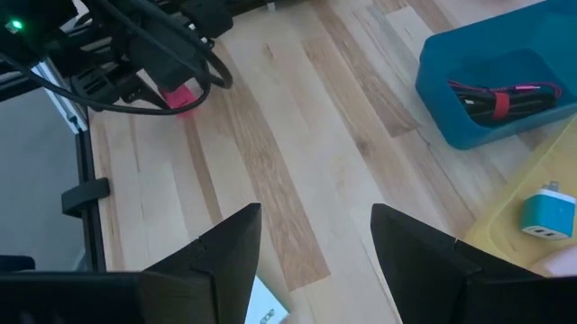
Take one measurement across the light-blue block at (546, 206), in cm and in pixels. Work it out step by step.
True span ≈ 5.4 cm
Edge pixels: (545, 238), (548, 183)
Span in the image = sqrt((548 - 545)^2 + (238 - 183)^2) = 55 px
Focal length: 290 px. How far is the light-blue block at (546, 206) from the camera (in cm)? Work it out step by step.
Depth = focal length * true span / span in the image = 290 * 5.4 / 55 = 28.5 cm
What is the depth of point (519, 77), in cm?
36.7
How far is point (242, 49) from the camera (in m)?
0.434
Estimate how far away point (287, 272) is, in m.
0.309
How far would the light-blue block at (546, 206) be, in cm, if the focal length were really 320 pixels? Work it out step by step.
Depth = focal length * true span / span in the image = 320 * 5.4 / 55 = 31.4 cm
